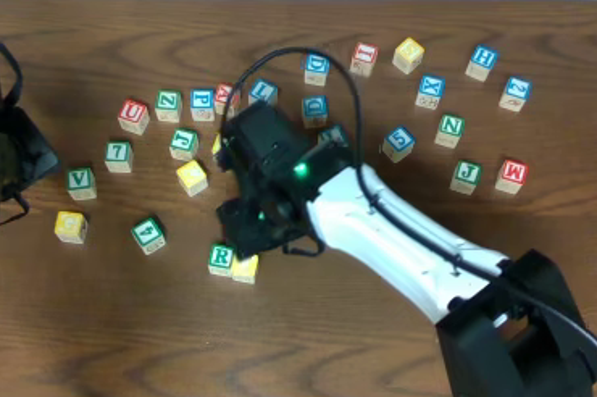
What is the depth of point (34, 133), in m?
0.711
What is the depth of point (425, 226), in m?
0.562
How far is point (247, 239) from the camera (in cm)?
80.3
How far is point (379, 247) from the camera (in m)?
0.567
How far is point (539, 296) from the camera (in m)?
0.497
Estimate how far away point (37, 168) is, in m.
0.715
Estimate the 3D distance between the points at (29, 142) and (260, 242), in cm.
25.8
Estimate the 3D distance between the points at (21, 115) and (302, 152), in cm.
27.2
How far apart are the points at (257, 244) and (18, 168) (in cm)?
26.2
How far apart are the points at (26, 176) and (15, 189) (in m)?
0.017
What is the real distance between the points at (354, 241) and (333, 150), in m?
0.096
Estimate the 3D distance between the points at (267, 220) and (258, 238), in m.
0.046
